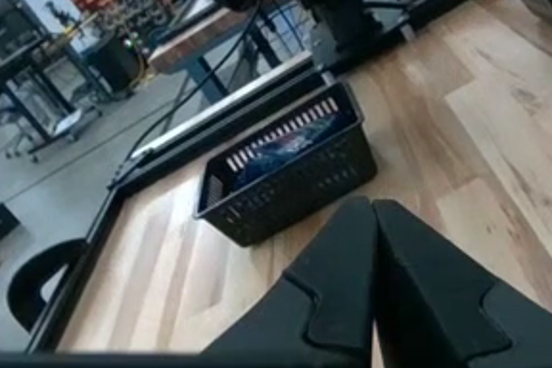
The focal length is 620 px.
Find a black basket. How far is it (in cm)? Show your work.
Pixel: (275, 200)
Opposite edges: (207, 220), (360, 126)
Size in pixels = sqrt((360 - 207)**2 + (220 - 126)**2) = 180 px
True size ~ 14.1 cm
Distance = focal length * true size / size in pixels = 620 * 14.1 / 180 = 48.6 cm
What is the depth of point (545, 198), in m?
0.368
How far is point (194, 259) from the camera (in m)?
0.556
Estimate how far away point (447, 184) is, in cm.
43.7
